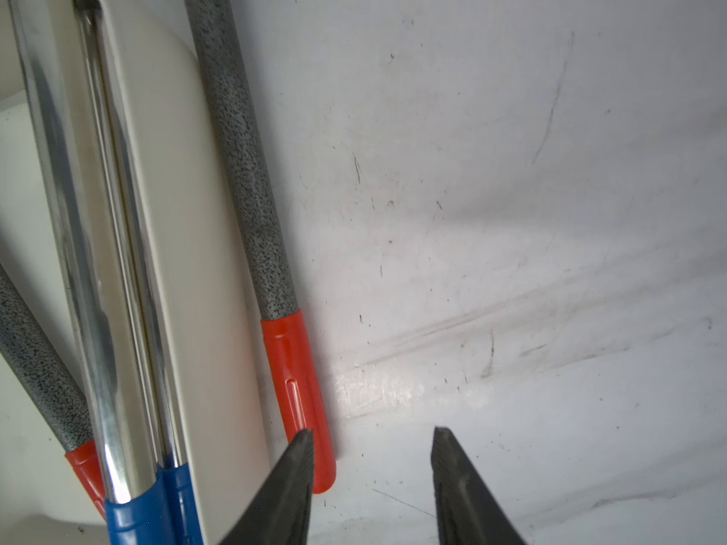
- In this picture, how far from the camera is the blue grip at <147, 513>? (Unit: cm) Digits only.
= 16.1
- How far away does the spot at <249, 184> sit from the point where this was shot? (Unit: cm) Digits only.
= 16.7
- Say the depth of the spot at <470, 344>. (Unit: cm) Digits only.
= 18.6
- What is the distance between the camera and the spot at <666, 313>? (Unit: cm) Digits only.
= 16.8
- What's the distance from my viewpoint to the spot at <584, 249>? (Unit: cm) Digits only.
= 16.8
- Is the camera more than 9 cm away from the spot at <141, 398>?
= Yep
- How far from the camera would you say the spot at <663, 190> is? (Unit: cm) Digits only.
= 15.8
